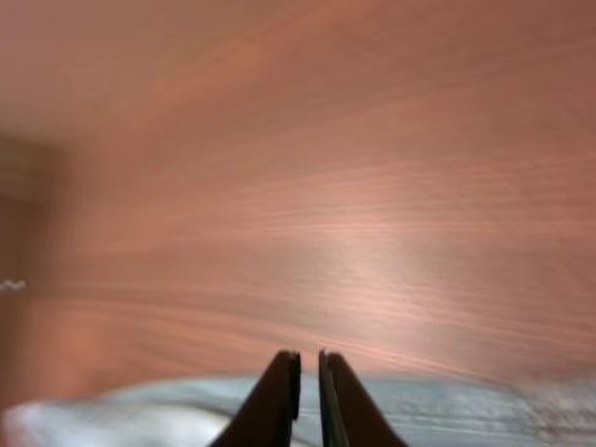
closer to camera (pixel column 397, row 191 vs pixel column 528, row 181):
pixel column 528, row 181
depth reading for pixel column 162, row 81:
15.3 in
pixel column 253, row 176 depth beyond pixel column 415, row 276:
3.6 in
pixel column 73, row 419 observed depth:
13.9 in
